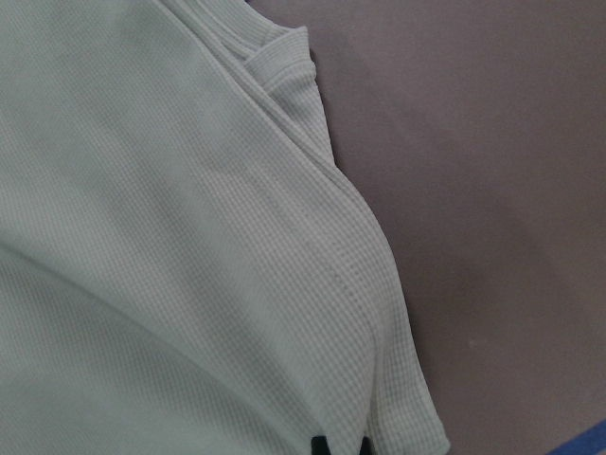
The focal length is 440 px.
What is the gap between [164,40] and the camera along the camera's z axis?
0.209 meters

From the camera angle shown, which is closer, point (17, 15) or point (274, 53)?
point (274, 53)

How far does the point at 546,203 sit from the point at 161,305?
0.546 feet

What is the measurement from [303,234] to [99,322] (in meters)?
0.102

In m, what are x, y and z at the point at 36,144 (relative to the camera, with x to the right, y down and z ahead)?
(-0.133, -0.041, 0.217)

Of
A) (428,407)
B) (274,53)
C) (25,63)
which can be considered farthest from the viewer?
(25,63)

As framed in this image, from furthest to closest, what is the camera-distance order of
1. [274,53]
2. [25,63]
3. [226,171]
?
[25,63], [274,53], [226,171]

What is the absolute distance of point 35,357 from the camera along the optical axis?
0.194 m

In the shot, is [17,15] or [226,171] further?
[17,15]

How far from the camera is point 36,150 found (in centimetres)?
21.6

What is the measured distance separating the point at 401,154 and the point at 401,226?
0.107 feet

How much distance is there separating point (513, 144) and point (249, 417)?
0.515 feet

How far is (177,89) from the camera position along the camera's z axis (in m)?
0.204

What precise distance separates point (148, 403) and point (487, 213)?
166 millimetres

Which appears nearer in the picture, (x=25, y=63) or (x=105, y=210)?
(x=105, y=210)

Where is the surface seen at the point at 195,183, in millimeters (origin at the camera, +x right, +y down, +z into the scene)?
(-46, -18, 185)

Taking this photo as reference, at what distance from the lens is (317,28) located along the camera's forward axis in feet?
0.678

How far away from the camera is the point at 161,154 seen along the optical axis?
0.198 metres

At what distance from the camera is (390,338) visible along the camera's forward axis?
0.541ft

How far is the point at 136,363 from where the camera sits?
186 millimetres

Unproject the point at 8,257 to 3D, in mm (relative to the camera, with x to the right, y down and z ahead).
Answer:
(-137, 14, 202)

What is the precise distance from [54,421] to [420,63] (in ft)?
0.755

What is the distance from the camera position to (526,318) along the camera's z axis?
0.614 feet
